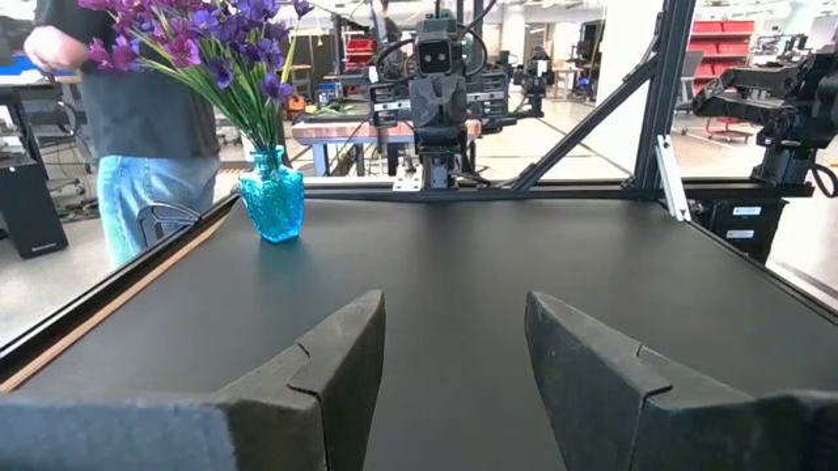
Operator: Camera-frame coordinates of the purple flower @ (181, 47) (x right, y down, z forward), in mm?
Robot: -247, -198, 432
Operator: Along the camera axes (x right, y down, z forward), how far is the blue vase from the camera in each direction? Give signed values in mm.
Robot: -206, -79, 580
